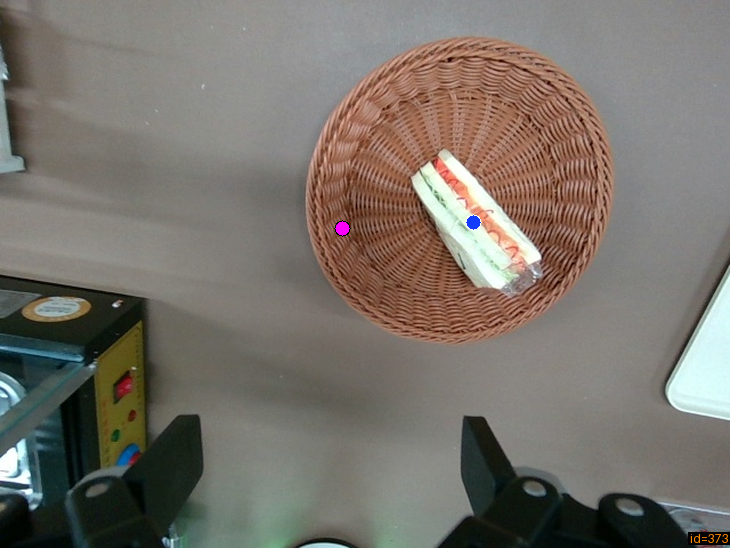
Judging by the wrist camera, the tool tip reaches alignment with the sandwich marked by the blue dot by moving up.
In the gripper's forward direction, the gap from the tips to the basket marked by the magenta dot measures 31.8cm.
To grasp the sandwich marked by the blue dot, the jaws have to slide right.
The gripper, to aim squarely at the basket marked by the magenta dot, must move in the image up.
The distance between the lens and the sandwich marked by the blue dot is 39.7cm.
